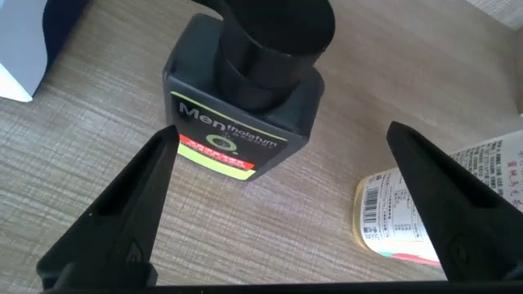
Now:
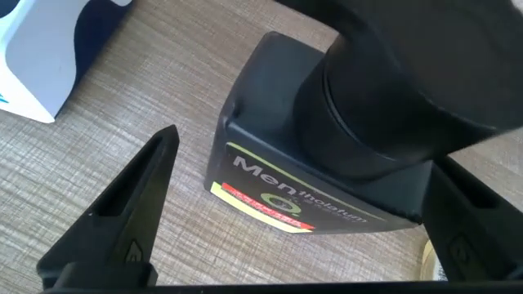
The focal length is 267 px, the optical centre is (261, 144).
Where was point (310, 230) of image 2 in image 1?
[253, 170]
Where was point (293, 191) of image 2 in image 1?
[223, 127]
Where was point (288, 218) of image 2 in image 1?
[233, 159]
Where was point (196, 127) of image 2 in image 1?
[159, 100]
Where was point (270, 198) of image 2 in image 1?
[213, 139]
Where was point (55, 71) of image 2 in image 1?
[29, 56]
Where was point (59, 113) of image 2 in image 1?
[35, 93]
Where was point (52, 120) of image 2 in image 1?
[30, 99]
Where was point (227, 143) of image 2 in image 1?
[171, 92]
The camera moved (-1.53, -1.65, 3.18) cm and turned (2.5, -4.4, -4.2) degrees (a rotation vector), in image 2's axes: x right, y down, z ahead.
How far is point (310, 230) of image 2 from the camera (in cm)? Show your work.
In image 1: (253, 170)
Lens distortion: small
Corrected for the turn = (253, 170) rotated by (-2.5, 4.4, 4.2) degrees = (271, 182)
Shift in y = 182 - 230 = -48 px
Pixels from centre = 182 - 144 = 38 px
Depth = (focal length * move down - pixels from centre * move ahead) / shift = (267 * (-1.65) - 38 * 3.18) / (-48) = (-440.55 - 120.84) / (-48) = -561.39 / (-48) = 11.7 cm
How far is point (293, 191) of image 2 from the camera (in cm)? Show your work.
In image 1: (223, 127)
Lens distortion: small
Corrected for the turn = (223, 127) rotated by (-2.5, 4.4, 4.2) degrees = (245, 137)
Shift in y = 137 - 191 = -54 px
Pixels from centre = 137 - 144 = -7 px
Depth = (focal length * move down - pixels from centre * move ahead) / shift = (267 * (-1.65) - (-7) * 3.18) / (-54) = (-440.55 - (-22.26)) / (-54) = -418.29 / (-54) = 7.7 cm
